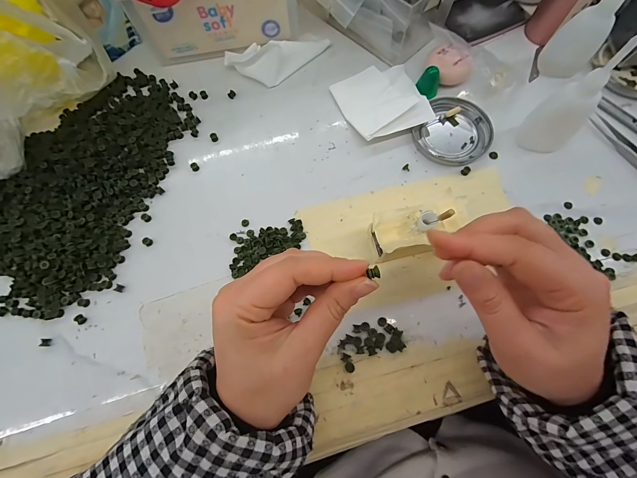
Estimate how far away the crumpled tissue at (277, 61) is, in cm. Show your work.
Endpoints: (224, 52), (325, 49)
Real span ≈ 11.4 cm
Span in pixels = √((325 - 224)² + (52 - 49)²) = 101 px
Focal length ≈ 300 px
Depth = focal length × real span / span in pixels = 300 × 11.4 / 101 = 33.9 cm
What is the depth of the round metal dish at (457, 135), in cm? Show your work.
Endpoints: (411, 131), (493, 131)
Real span ≈ 8.6 cm
Span in pixels = 493 - 411 = 82 px
Depth = focal length × real span / span in pixels = 300 × 8.6 / 82 = 31.5 cm
